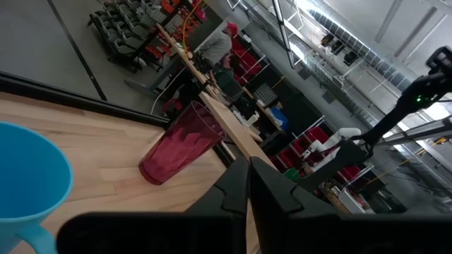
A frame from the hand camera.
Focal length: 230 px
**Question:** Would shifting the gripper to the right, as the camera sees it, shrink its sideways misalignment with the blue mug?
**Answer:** No

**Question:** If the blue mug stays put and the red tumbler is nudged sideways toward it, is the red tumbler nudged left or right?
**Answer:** Left

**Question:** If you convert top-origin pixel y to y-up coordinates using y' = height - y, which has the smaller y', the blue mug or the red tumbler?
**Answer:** The blue mug

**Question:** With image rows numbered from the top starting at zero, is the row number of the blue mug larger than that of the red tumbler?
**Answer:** Yes

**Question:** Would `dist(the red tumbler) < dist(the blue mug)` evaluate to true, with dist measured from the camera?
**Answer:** No

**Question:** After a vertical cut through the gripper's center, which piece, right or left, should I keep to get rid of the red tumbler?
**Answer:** Right

